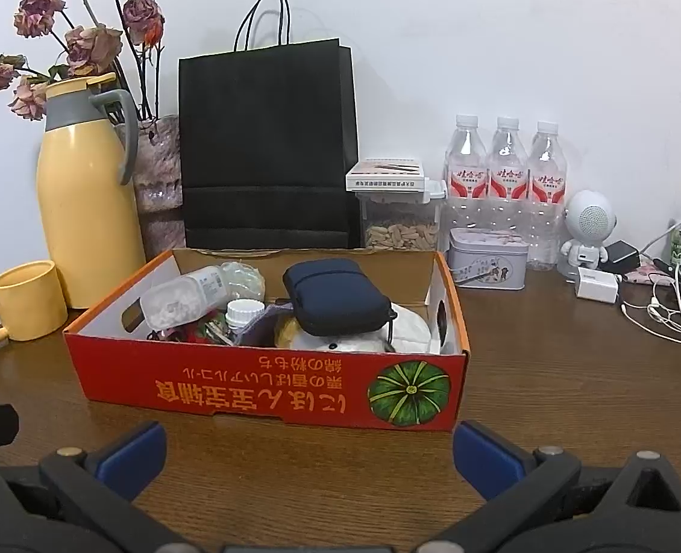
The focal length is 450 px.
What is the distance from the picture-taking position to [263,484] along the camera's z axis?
0.898 feet

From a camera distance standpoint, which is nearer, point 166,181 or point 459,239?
point 459,239

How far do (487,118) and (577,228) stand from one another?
0.697 feet

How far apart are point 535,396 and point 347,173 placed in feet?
1.212

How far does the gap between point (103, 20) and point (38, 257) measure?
55.5 centimetres

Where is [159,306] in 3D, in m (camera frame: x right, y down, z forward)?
(-0.167, 0.026, 0.392)

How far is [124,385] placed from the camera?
33.8cm

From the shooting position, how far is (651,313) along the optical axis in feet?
1.600

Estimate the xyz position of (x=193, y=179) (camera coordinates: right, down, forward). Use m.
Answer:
(-0.217, -0.147, 0.636)

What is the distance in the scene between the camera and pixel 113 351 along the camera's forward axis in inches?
12.74

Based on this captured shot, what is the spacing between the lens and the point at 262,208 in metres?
0.629

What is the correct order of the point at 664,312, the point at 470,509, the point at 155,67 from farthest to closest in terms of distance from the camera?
the point at 155,67, the point at 664,312, the point at 470,509

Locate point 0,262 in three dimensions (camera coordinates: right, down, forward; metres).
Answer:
(-0.861, -0.056, 0.908)

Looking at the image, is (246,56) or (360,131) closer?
(246,56)

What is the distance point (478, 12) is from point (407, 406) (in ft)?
1.922

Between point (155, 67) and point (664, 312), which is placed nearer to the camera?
point (664, 312)

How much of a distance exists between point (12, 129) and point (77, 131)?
0.510 metres

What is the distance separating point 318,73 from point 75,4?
555 millimetres

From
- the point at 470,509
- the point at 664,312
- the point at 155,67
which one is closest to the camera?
the point at 470,509

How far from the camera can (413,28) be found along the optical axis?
604mm

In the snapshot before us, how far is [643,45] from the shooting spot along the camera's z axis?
53.2 centimetres

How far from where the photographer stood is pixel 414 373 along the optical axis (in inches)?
11.85

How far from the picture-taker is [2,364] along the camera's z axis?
1.331 ft
